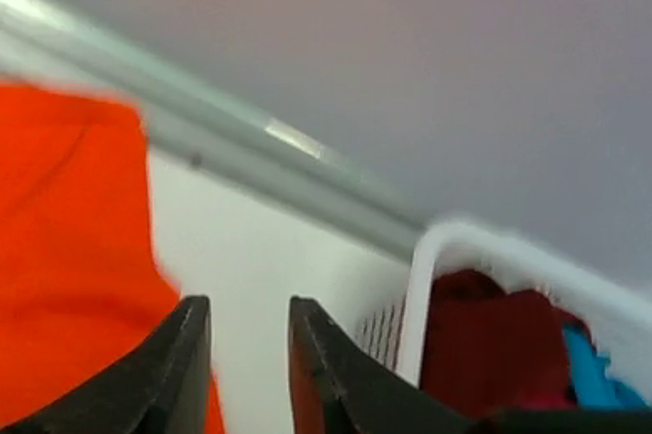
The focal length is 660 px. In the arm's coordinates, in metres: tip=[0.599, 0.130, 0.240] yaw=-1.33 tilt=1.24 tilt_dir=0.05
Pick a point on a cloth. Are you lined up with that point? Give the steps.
Cloth: pixel (493, 342)
Where the gripper would land if it went straight down: (41, 385)
Error right in the picture ≈ 0.214 m
Error up in the picture ≈ 0.023 m
Picture right, in the arm's axes = (cos(yaw), sin(yaw)) = (cos(-1.33), sin(-1.33)) = (0.238, -0.971)
Picture up, in the arm's axes = (-sin(yaw), cos(yaw)) = (0.971, 0.238)
Move = error right · picture right + error up · picture up = 0.214 · (0.238, -0.971) + 0.023 · (0.971, 0.238) = (0.073, -0.202) m
Target = tip + move = (0.599, 0.130) + (0.073, -0.202) = (0.672, -0.072) m
Distance to move = √(0.073² + (-0.202)²) = 0.215 m
Lined up (within 0.02 m)? 0.215 ≥ 0.02, so no
